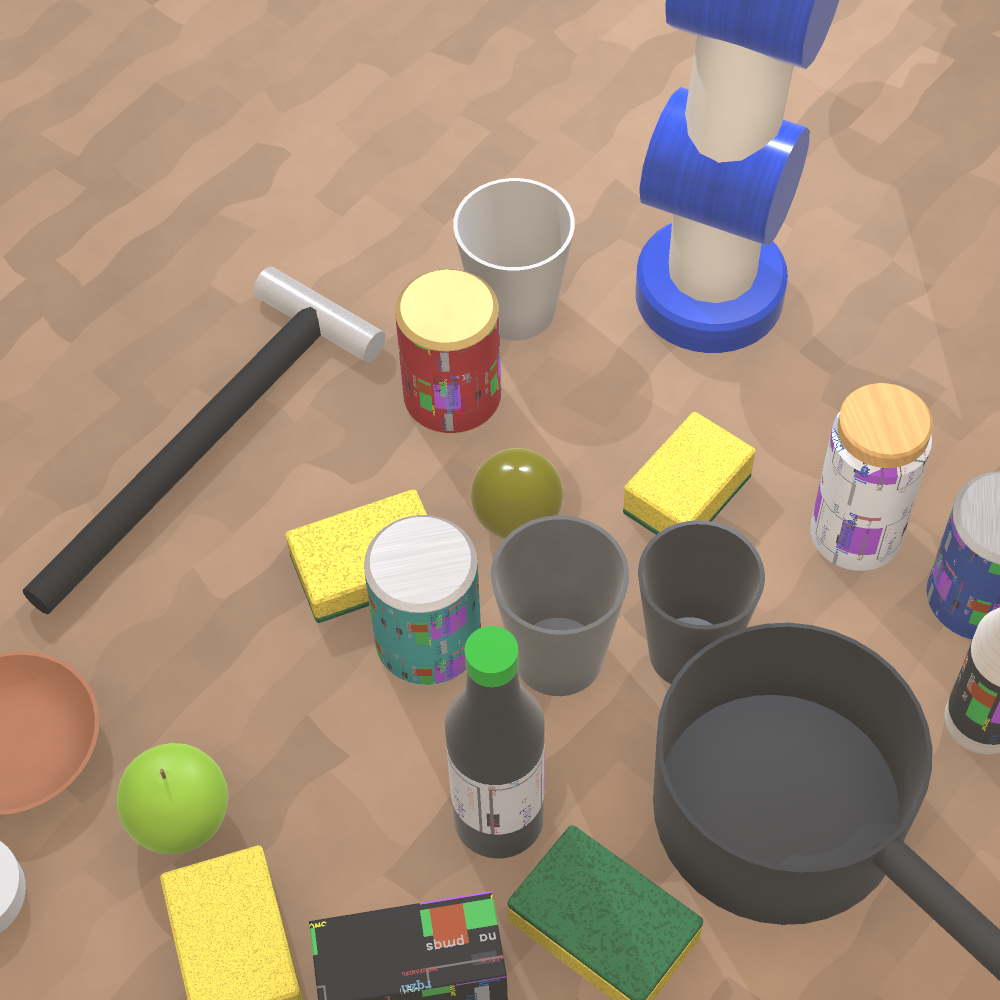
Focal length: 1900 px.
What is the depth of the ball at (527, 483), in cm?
132.8
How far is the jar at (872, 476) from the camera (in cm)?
125.4
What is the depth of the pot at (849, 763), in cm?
119.8
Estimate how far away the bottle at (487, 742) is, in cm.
112.4
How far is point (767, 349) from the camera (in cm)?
146.3
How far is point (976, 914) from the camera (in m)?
1.105
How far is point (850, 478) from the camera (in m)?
1.262
